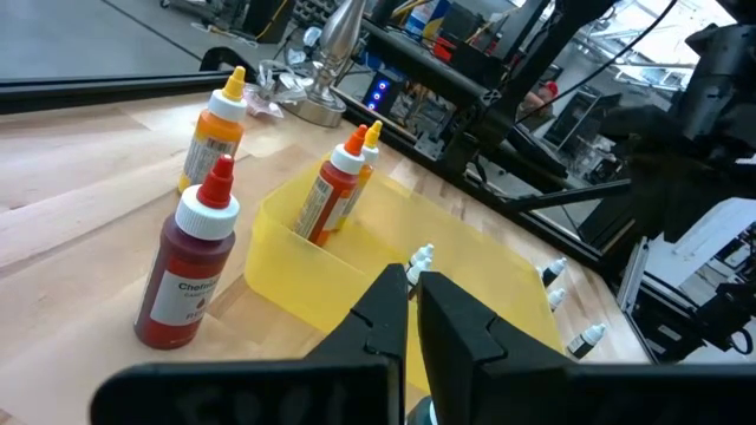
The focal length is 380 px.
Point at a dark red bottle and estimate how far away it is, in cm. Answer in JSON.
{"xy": [189, 265], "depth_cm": 19.3}
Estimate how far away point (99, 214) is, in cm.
28.2
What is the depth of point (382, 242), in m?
0.455
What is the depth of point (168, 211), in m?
0.320
